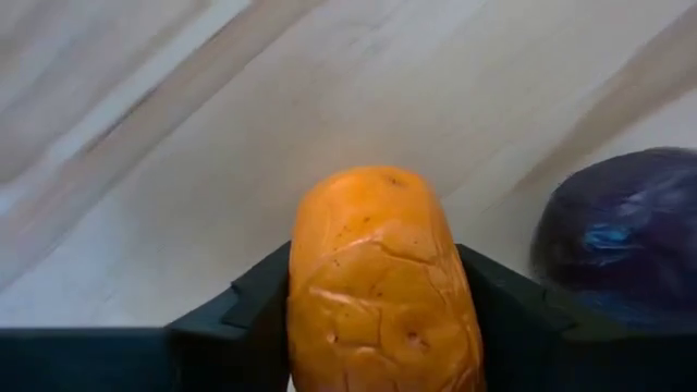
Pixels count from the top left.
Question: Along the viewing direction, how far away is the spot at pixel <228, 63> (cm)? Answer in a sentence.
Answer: Looking through the camera, the spot at pixel <228, 63> is about 10.5 centimeters away.

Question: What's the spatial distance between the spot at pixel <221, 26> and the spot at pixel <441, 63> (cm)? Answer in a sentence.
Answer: distance from the spot at pixel <221, 26> to the spot at pixel <441, 63> is roughly 7.0 centimeters

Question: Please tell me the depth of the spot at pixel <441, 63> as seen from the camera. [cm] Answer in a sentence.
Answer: The camera is separated from the spot at pixel <441, 63> by 11.7 centimeters.

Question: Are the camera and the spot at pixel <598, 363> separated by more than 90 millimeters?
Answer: No

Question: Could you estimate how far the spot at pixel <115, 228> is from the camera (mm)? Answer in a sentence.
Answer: In camera coordinates, the spot at pixel <115, 228> has a depth of 110 millimeters.

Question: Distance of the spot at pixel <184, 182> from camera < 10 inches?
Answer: Yes

